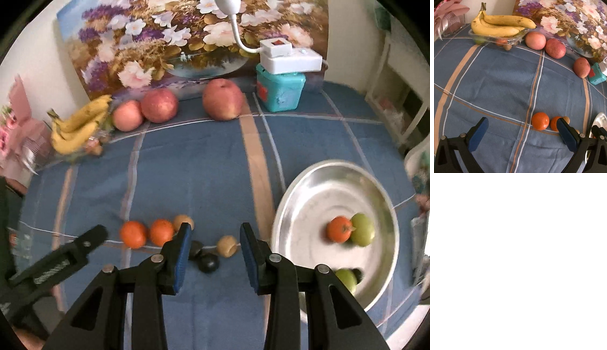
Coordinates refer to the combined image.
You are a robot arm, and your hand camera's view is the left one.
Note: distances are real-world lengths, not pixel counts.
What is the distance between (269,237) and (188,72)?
32.8 centimetres

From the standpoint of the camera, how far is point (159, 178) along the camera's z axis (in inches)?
9.56

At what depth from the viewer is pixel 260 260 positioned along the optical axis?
0.075m

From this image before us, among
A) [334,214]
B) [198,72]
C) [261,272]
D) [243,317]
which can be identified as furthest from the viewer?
[198,72]

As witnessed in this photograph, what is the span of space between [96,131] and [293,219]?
37.6 cm

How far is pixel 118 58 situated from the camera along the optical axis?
221 mm

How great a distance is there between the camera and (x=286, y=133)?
0.248 meters

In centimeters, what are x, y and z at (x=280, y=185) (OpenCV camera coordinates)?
(8.9, 0.1, 21.1)

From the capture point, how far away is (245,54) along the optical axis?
24.4cm

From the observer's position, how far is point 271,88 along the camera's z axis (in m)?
0.237

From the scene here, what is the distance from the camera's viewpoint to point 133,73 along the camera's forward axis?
0.847ft

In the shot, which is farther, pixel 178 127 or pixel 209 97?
pixel 178 127

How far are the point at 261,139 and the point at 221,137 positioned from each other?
6.4 centimetres

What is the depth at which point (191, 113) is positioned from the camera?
30.1 centimetres

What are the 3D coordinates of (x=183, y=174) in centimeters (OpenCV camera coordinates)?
(-4.5, -1.5, 24.0)

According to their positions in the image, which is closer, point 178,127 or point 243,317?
point 243,317

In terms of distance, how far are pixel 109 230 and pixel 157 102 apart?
23.5 centimetres
